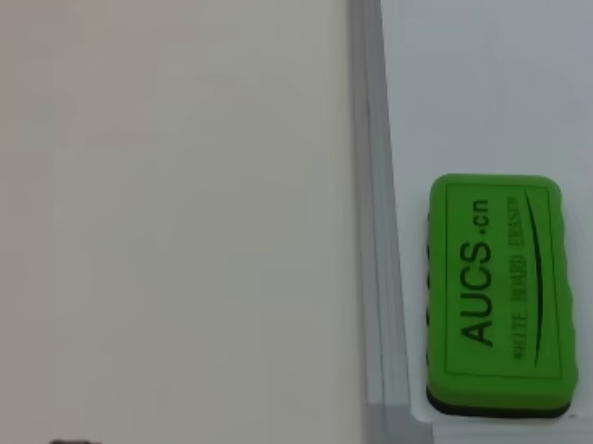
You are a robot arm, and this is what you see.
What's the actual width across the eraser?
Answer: around 2.3 in
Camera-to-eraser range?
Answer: around 15.9 in
